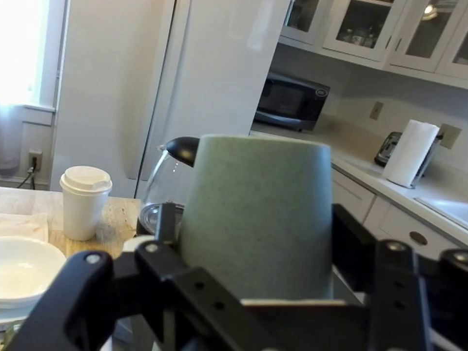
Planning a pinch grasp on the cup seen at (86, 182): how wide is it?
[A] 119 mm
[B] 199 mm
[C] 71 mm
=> [C] 71 mm
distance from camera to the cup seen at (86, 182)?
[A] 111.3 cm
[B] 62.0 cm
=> [B] 62.0 cm
